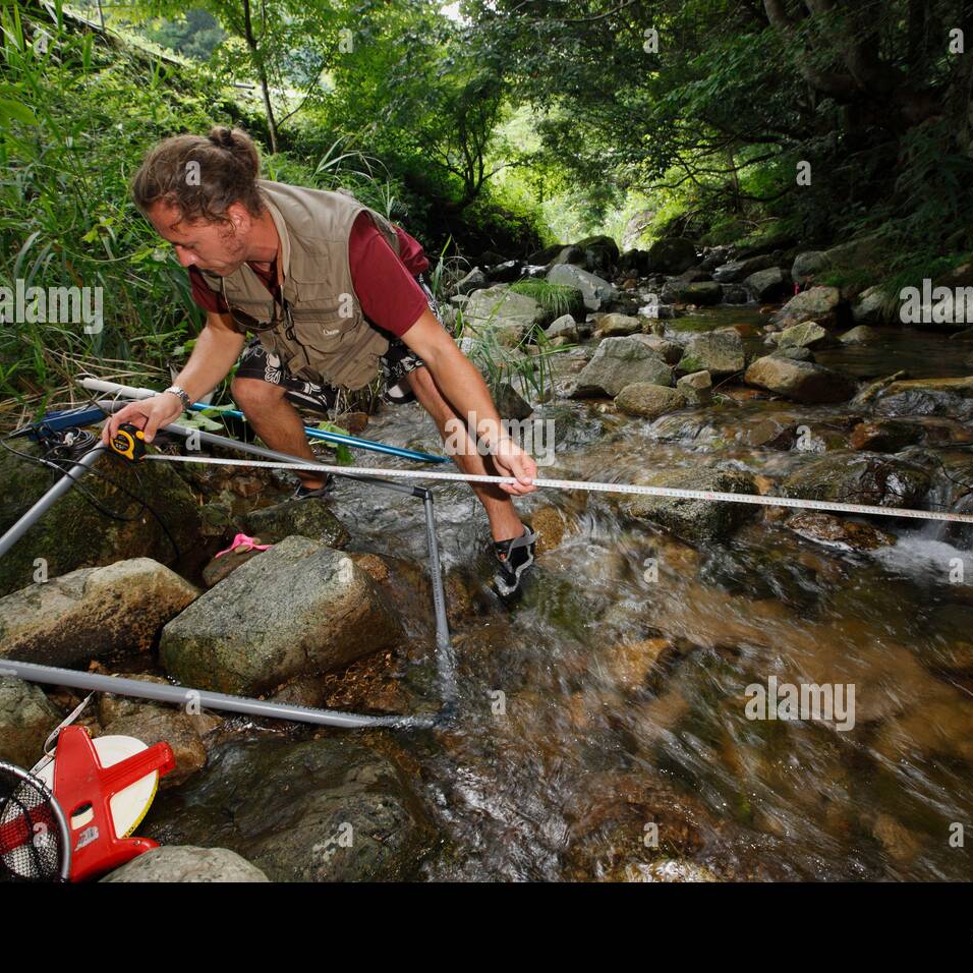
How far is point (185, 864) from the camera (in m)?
1.31
